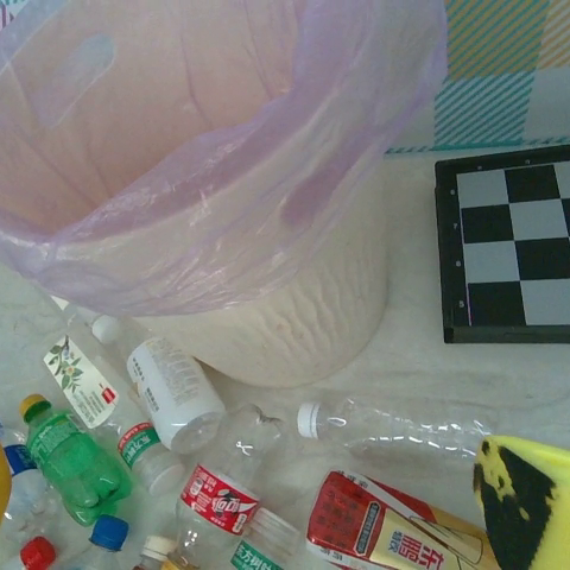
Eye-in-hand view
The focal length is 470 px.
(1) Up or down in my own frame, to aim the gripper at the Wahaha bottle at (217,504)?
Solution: It's down.
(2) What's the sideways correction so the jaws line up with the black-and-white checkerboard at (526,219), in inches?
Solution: 10.1 inches to the right, approximately.
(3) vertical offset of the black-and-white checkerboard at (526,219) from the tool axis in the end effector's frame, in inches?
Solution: Move 2.1 inches down.
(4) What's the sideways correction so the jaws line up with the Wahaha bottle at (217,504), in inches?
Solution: 0.5 inches to the left, approximately.
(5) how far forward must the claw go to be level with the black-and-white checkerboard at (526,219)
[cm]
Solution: 32.6 centimetres more.
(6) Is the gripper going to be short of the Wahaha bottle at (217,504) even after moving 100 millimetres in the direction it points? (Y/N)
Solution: Y.
